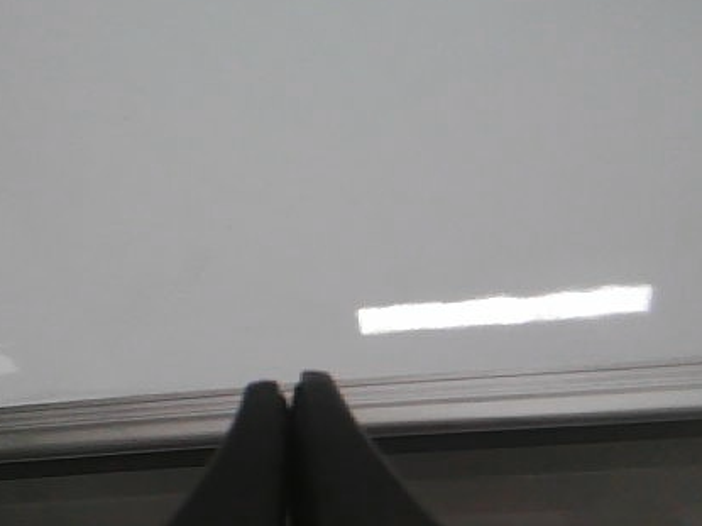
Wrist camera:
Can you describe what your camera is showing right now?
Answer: I see a smooth, pale grey surface with a bright rectangular reflection on it, a metallic strip along its lower edge, and two dark gripper fingers at the bottom.
At what distance from the camera does the rail located at (506, 393) appear in m? Use a full sentence.
Answer: Seen from the camera, the rail located at (506, 393) lies at a depth of 0.315 m.
Camera distance of point (570, 291) in m? Use a full sentence.
Answer: Seen from the camera, point (570, 291) lies at a depth of 0.319 m.
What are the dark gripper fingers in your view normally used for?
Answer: They are used for grasping and holding objects.
Estimate the distance between the camera and point (51, 504). In m, please. Use a full sentence.
Answer: Point (51, 504) lies at roughly 0.367 m from the camera.
Say how far point (574, 119) is from the rail located at (506, 393). In m, please. Use a full sentence.
Answer: The segment joining point (574, 119) and the rail located at (506, 393) has a length of 0.107 m.
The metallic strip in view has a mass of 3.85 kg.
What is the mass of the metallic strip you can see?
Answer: 3.85 kg
